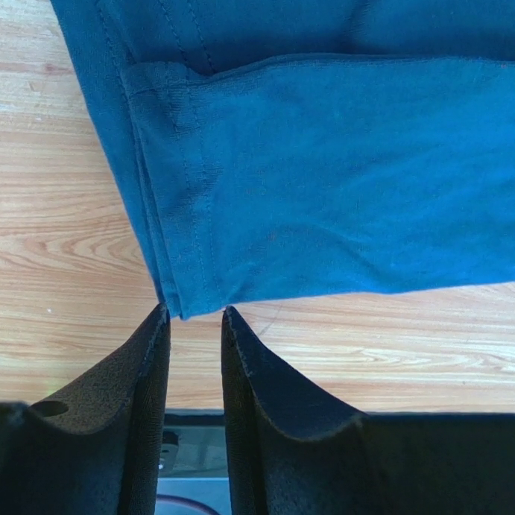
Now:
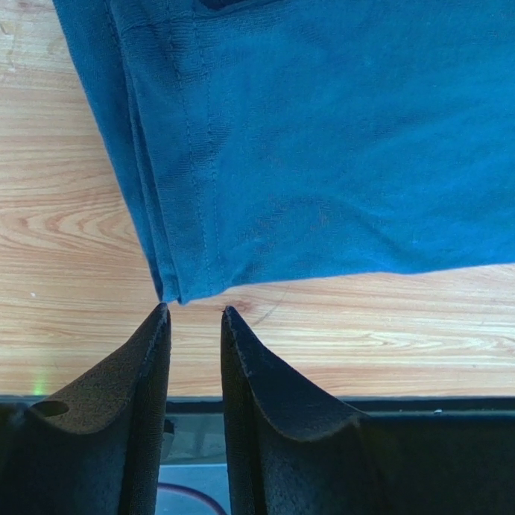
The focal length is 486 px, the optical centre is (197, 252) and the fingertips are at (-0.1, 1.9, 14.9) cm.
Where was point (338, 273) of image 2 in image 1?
[325, 293]
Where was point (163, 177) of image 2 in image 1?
[165, 209]
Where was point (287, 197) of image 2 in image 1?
[275, 226]
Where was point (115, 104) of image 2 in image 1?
[124, 149]
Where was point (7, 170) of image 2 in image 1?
[31, 201]
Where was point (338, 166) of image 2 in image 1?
[319, 199]
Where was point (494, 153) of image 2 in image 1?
[457, 187]
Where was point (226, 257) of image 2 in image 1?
[223, 278]
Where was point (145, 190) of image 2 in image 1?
[150, 219]
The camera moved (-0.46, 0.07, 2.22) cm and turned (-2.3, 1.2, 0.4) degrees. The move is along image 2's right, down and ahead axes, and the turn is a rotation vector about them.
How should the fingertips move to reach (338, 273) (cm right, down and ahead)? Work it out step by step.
Match in image 1: (325, 293)
Lens distortion: small
With the camera's turn undone = (325, 293) rotated by (2.3, -1.2, -0.4) degrees = (314, 272)
Parallax in x = 314 - 338 = -24 px
Pixels from centre = 314 - 197 = 117 px
Depth = (focal length * move right - pixels from centre * move ahead) / parallax = (486 * (-0.46) - 117 * 2.22) / (-24) = (-223.56 - 259.74) / (-24) = -483.3 / (-24) = 20.1 cm
Right of the camera = (x - centre x) * depth / focal length = (338 - 197) * 20.1 / 486 = 5.8 cm
Down from the camera = (y - centre y) * depth / focal length = (273 - 252) * 20.1 / 486 = 0.9 cm
From the fingertips = (right, down, depth) - fingertips = (5.8, 0.9, 20.1) - (-0.1, 1.9, 14.9) = (5.9, -1.0, 5.2) cm
Is that point where the fingertips would close? no
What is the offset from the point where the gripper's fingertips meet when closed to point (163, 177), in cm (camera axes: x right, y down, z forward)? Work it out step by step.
Match in image 1: (165, 209)
Lens distortion: small
With the camera's turn undone = (165, 209) rotated by (2.3, -1.2, -0.4) degrees = (154, 189)
Parallax in y = 189 - 177 = 12 px
Pixels from centre = 189 - 252 = -63 px
Depth = (focal length * move down - pixels from centre * move ahead) / parallax = (486 * 0.07 - (-63) * 2.22) / 12 = (34.02 - (-139.86)) / 12 = 173.88 / 12 = 14.5 cm
Right of the camera = (x - centre x) * depth / focal length = (163 - 197) * 14.5 / 486 = -1.0 cm
Down from the camera = (y - centre y) * depth / focal length = (177 - 252) * 14.5 / 486 = -2.2 cm
From the fingertips = (right, down, depth) - fingertips = (-1.0, -2.2, 14.5) - (-0.1, 1.9, 14.9) = (-0.9, -4.1, -0.4) cm
Is that point where the fingertips would close? no
